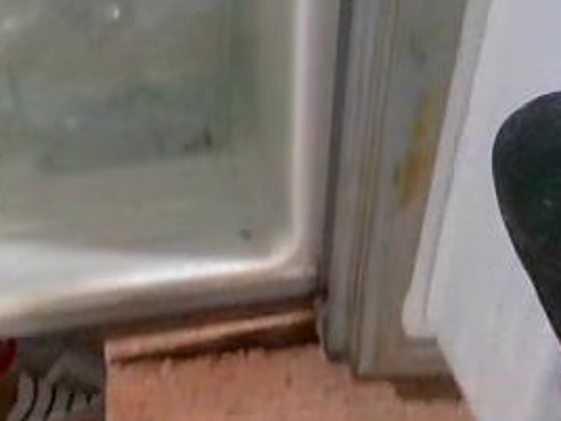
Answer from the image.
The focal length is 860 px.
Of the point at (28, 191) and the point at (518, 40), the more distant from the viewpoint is the point at (28, 191).
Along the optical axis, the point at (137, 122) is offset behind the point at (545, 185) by 39.5 cm.
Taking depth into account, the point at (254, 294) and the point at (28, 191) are 14.3 cm apart.
